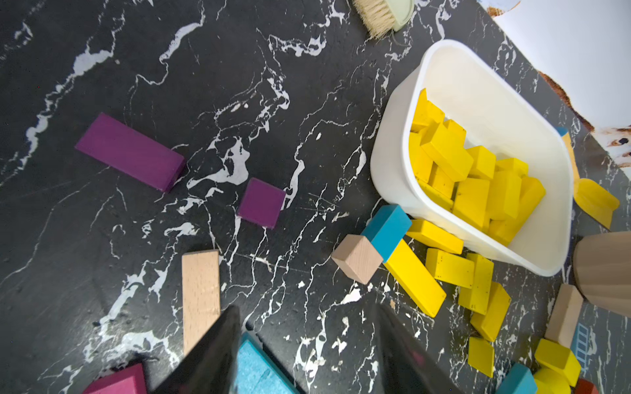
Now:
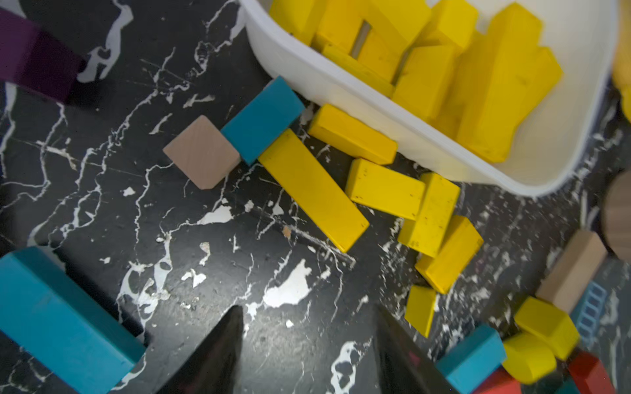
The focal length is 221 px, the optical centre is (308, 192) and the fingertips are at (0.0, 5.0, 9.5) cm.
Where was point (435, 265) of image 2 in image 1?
[486, 320]
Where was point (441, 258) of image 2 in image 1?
[489, 315]
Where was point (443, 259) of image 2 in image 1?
[490, 316]
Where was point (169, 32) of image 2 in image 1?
[323, 173]
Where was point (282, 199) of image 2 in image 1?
[389, 280]
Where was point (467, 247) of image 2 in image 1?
[503, 305]
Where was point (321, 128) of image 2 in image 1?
[421, 235]
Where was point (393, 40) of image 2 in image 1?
[452, 175]
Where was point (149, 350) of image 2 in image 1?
out of view
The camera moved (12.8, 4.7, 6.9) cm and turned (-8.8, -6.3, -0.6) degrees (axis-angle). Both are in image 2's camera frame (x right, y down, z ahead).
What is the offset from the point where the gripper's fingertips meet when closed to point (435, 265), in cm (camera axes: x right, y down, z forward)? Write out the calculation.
Same point in image 1: (486, 320)
Lens distortion: small
Corrected for the turn = (486, 320) rotated by (8.8, 6.3, 0.6) degrees = (512, 290)
Shift in x = 512 − 435 = 77 px
Pixels from centre = 512 − 308 = 204 px
Depth = (focal length × move right − pixels from centre × move ahead) / shift = (221 × 12.8 − 204 × 6.9) / 77 = (2828.8 − 1407.6) / 77 = 1421.2 / 77 = 18.5 cm
Right of the camera ≈ 10.7 cm
Down from the camera ≈ 5.7 cm
From the fingertips = (right, down, depth) − fingertips = (10.7, 5.7, 18.5) − (0.0, 5.0, 9.5) = (10.7, 0.7, 9.0) cm
Would closing now pinch that exact spot? no
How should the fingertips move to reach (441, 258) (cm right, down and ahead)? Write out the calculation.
Same point in image 1: (489, 315)
Lens distortion: small
Corrected for the turn = (489, 315) rotated by (8.8, 6.3, 0.6) degrees = (516, 285)
Shift in x = 516 − 441 = 75 px
Pixels from centre = 516 − 308 = 208 px
Depth = (focal length × move right − pixels from centre × move ahead) / shift = (221 × 12.8 − 208 × 6.9) / 75 = (2828.8 − 1435.2) / 75 = 1393.6 / 75 = 18.6 cm
Right of the camera ≈ 11.2 cm
Down from the camera ≈ 5.2 cm
From the fingertips = (right, down, depth) − fingertips = (11.2, 5.2, 18.6) − (0.0, 5.0, 9.5) = (11.2, 0.2, 9.1) cm
Would closing now pinch that exact spot? no
